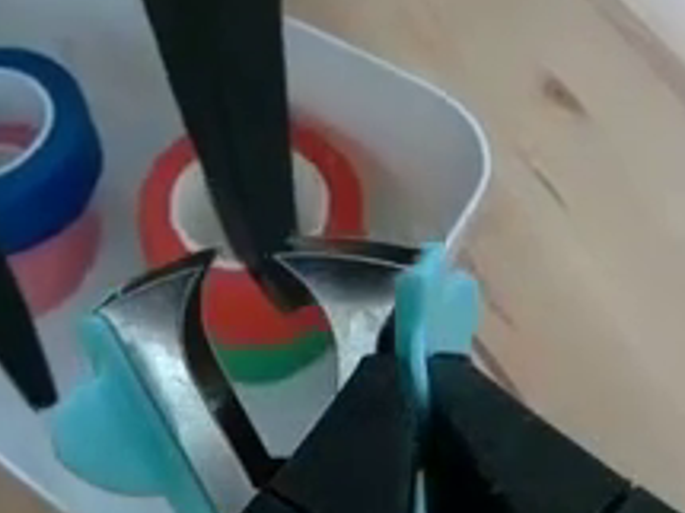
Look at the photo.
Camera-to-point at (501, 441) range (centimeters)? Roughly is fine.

8 cm

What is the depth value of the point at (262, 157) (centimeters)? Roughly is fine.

14 cm

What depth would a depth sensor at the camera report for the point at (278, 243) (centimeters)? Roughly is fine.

14 cm

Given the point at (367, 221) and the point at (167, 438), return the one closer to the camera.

the point at (167, 438)

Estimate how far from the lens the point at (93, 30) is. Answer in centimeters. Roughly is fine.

34 cm

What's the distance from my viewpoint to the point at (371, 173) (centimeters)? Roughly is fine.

30 cm

